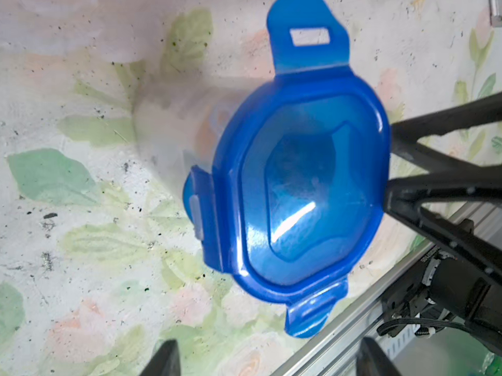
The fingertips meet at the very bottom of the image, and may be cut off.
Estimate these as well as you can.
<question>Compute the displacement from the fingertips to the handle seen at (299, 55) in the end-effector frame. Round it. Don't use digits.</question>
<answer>Right: one centimetre / up: six centimetres / forward: six centimetres.</answer>
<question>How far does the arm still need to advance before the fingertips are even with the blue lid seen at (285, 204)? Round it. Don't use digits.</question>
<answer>Five centimetres.</answer>
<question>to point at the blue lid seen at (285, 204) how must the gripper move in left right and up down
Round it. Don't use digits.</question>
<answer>Right: zero centimetres / up: two centimetres.</answer>
